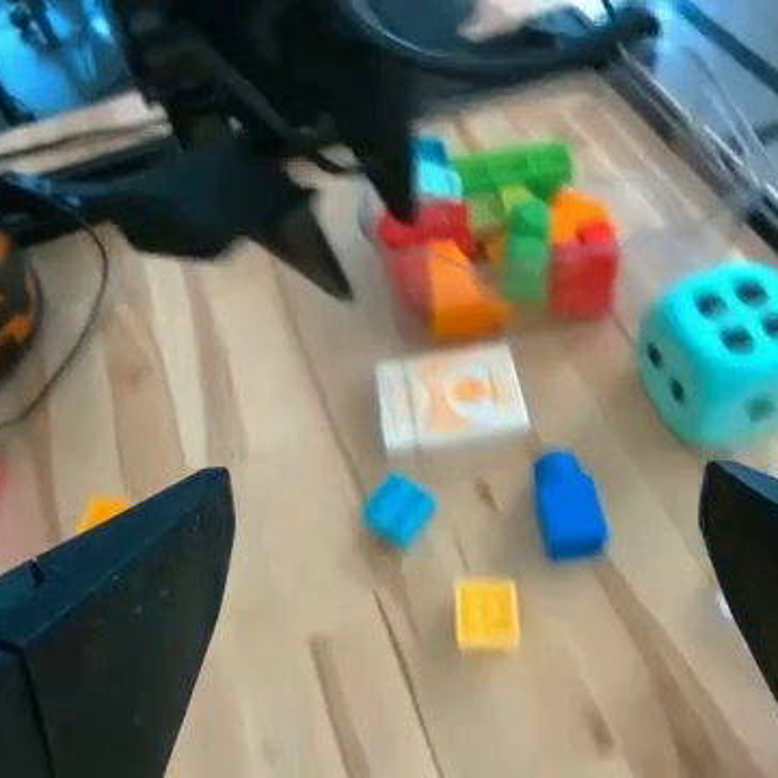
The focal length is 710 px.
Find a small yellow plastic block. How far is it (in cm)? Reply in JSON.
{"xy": [487, 595], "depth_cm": 37.8}
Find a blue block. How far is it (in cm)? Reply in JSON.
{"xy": [567, 495], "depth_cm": 39.4}
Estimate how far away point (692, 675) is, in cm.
36.4
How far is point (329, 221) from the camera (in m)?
0.589
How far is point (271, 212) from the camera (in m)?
0.275
